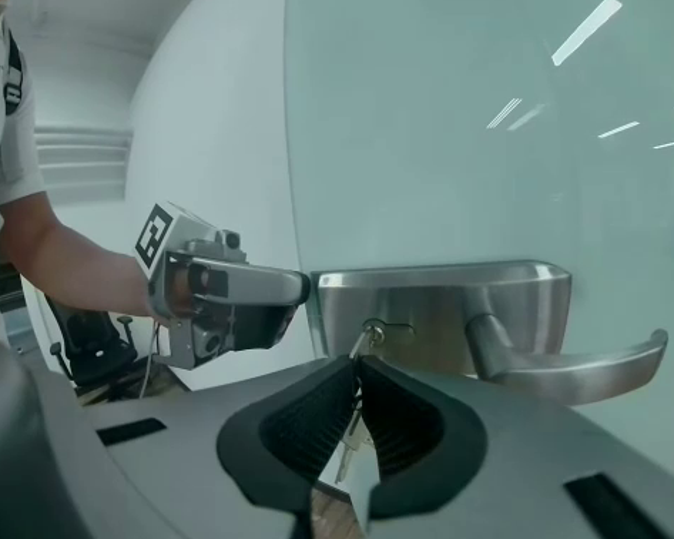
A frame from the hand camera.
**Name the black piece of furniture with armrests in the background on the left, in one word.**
Chair

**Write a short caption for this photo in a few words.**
Gripper holding a key at a glass door's lock

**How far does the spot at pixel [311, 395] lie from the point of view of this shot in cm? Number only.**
7.8

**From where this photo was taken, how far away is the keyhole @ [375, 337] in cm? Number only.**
14.2

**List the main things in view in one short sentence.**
In view are a black-tipped gripper holding a key, a metal door handle and lock on a glass door, a person's arm with another device bearing a black-and-white marker, and a black chair.

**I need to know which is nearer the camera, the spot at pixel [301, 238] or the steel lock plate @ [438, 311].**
steel lock plate @ [438, 311]

